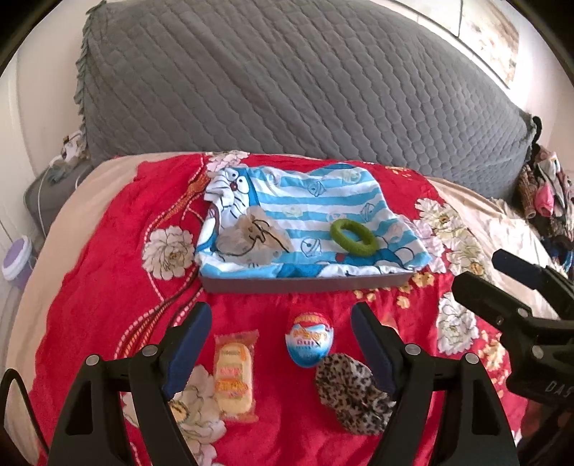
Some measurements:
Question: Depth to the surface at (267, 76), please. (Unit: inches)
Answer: 17.9

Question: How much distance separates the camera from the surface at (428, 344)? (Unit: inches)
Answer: 9.1

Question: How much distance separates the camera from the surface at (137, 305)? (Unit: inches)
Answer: 9.2

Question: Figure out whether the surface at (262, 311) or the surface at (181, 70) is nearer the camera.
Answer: surface at (262, 311)

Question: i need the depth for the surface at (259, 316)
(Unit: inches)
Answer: 10.4

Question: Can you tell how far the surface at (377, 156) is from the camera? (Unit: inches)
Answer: 24.8

